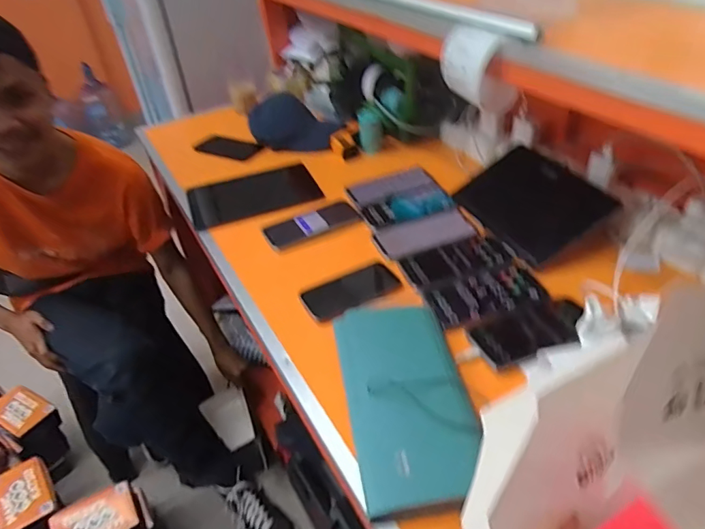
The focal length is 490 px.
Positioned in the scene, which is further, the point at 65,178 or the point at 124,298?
the point at 124,298

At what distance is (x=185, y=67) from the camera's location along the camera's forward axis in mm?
1370

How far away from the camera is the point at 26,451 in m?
1.316

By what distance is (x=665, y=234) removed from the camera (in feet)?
2.435

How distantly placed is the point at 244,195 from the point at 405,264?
1.029m

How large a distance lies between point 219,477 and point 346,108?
90.5 cm

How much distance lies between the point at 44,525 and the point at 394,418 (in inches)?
40.36

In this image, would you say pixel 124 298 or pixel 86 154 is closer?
pixel 86 154

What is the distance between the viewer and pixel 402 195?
0.911m

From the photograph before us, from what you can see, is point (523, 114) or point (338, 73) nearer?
point (523, 114)

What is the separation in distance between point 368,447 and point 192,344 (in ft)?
3.241

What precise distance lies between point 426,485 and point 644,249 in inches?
20.89

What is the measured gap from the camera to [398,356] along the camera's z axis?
573 mm

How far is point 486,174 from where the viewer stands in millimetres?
910

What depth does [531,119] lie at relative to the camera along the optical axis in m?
0.915

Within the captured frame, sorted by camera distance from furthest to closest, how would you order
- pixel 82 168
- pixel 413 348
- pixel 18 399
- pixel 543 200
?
pixel 18 399 → pixel 82 168 → pixel 543 200 → pixel 413 348

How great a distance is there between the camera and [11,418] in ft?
4.370

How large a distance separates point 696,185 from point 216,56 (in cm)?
124.3

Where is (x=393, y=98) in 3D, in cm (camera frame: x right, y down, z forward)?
(9.2, -37.2, 109.3)

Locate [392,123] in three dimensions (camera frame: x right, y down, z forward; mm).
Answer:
(86, -309, 1066)

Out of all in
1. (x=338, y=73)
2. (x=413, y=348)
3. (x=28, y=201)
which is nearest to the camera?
(x=413, y=348)

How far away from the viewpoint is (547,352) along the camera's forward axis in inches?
23.11

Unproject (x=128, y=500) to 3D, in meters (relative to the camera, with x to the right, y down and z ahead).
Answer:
(-0.531, 0.558, 1.148)
